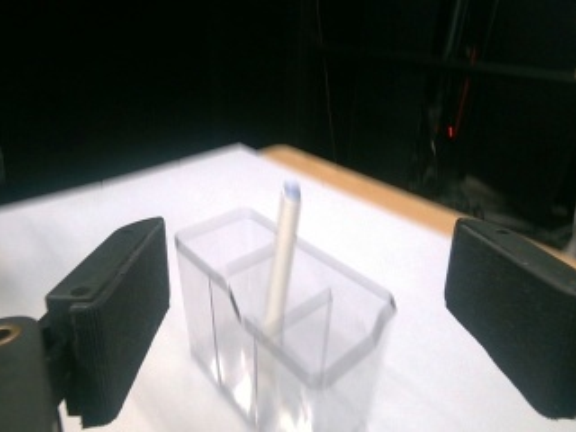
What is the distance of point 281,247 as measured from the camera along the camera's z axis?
250 mm

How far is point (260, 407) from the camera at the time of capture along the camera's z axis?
0.735 ft

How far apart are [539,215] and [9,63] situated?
1896 millimetres

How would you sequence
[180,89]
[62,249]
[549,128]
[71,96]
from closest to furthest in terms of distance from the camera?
[62,249]
[71,96]
[180,89]
[549,128]

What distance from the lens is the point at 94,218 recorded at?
0.458 m

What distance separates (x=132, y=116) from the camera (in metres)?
1.159

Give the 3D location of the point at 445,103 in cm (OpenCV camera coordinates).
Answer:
(77.6, -55.7, 198.2)

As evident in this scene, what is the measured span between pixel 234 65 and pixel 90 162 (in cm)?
58.6

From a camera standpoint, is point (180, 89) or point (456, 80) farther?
point (456, 80)

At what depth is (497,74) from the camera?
1.043m

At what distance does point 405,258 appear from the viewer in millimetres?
419

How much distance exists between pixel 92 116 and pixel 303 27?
0.786 metres

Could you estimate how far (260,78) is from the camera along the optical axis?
144.2 cm

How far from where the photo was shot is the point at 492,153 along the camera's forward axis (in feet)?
6.112

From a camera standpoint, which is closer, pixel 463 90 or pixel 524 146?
pixel 524 146

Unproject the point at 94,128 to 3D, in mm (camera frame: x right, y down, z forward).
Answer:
(-558, -251, 1091)

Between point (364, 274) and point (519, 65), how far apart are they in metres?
1.681

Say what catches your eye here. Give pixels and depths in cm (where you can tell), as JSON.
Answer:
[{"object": "stick", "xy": [281, 261], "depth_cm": 25.2}, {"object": "organizer", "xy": [285, 315]}]
